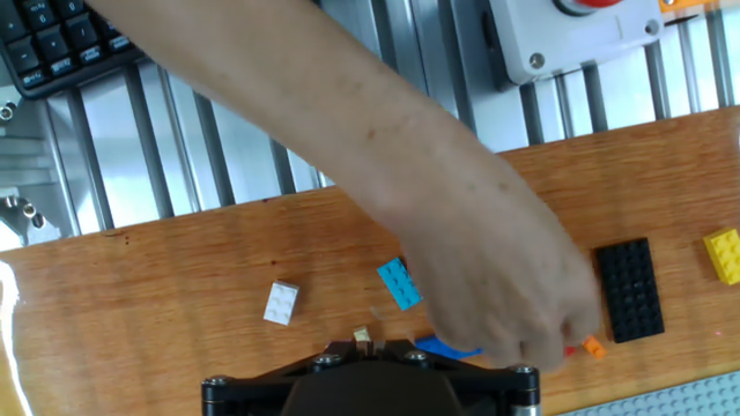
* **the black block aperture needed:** 3.2 centimeters
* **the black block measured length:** 6.3 centimeters
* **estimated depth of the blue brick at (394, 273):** 33.7 centimeters
